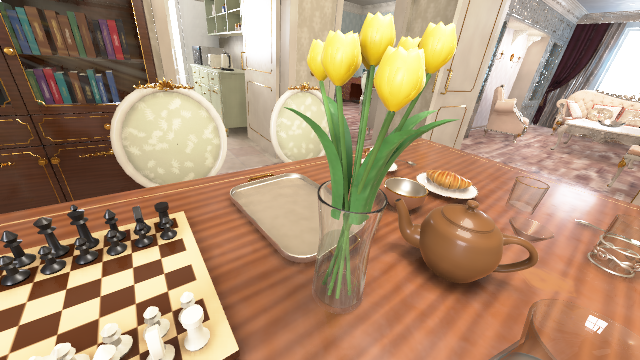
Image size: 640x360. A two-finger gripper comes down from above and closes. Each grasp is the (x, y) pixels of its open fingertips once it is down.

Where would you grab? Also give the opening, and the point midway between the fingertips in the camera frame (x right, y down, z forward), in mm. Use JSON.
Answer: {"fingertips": [[33, 269], [68, 255]], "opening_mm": 39, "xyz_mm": [-423, 130, 386]}

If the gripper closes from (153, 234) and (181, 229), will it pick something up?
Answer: Yes

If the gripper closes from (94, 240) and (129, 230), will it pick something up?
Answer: No

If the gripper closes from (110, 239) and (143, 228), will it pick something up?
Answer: No

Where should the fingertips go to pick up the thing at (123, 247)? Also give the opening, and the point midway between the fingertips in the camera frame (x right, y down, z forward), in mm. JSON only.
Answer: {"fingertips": [[99, 246], [130, 245]], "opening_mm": 48, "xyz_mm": [-359, 115, 428]}

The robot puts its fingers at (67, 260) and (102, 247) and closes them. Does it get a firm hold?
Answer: Yes

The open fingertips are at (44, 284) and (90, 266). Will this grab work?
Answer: No

